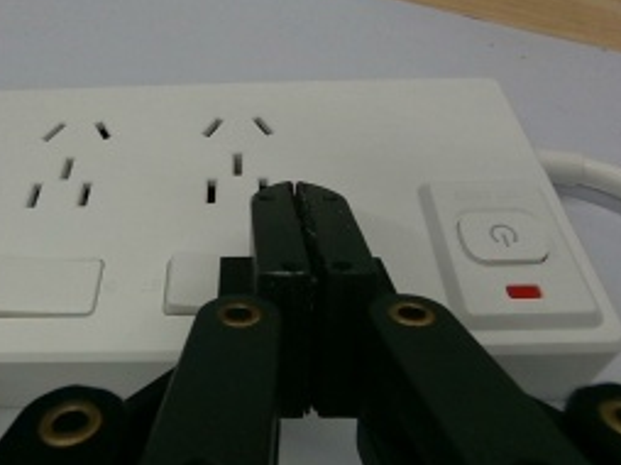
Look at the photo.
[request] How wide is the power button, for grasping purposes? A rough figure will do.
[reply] Somewhere near 18 millimeters.
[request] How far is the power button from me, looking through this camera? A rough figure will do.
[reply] Roughly 115 millimeters from the viewpoint.
